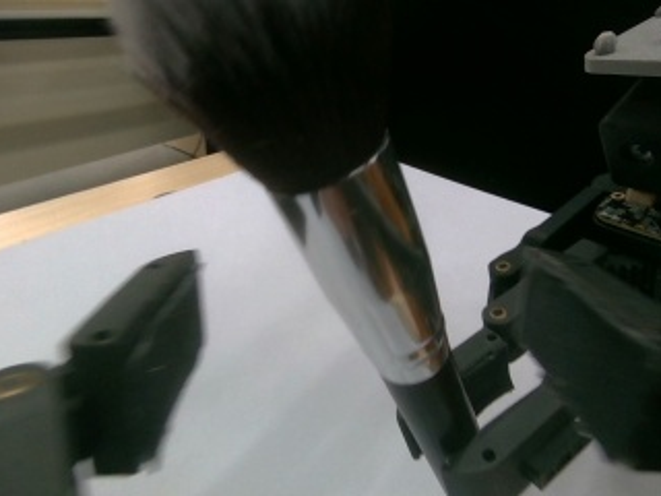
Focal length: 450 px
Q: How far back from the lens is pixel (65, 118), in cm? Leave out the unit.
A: 138.6
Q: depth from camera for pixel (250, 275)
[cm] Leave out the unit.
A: 34.3
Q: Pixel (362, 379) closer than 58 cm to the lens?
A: yes
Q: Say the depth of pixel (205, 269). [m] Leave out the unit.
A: 0.345
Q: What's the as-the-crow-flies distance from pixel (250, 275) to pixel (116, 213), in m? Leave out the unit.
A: 0.154
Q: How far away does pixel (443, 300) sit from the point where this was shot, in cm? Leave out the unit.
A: 34.1
